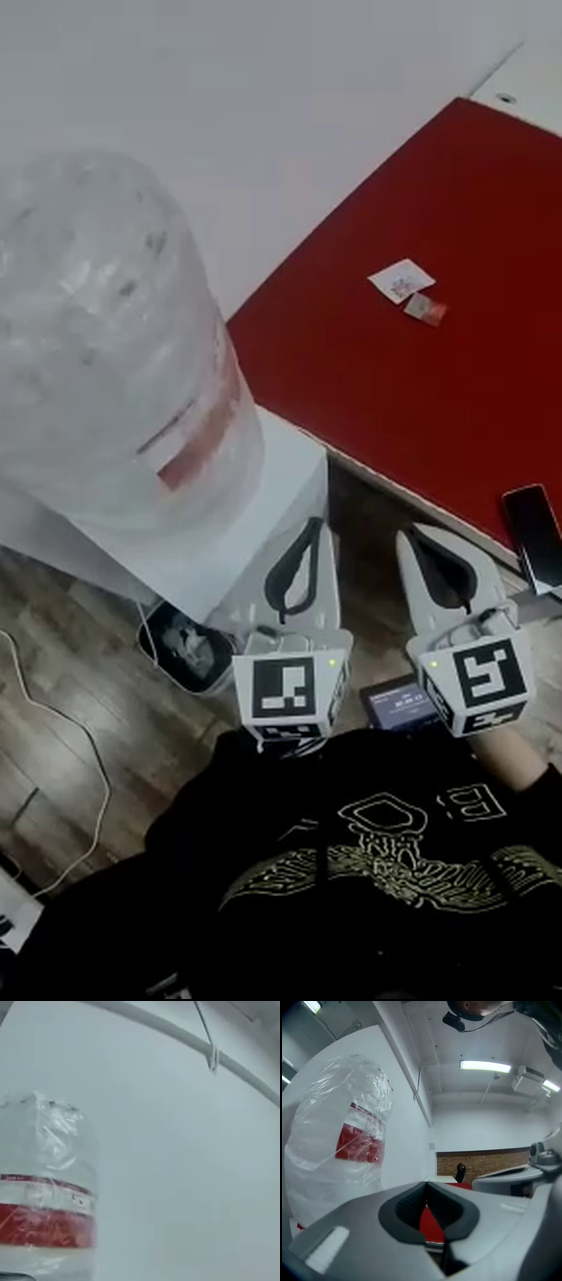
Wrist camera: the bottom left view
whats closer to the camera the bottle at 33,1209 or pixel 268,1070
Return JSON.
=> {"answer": "bottle at 33,1209"}
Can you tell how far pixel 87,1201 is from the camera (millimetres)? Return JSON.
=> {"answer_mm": 298}
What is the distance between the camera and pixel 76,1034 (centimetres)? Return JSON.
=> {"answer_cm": 77.0}
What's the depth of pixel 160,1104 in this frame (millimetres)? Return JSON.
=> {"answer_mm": 821}
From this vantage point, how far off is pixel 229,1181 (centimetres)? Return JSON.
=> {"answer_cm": 86.3}
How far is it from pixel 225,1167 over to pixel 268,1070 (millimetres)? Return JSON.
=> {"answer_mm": 1075}
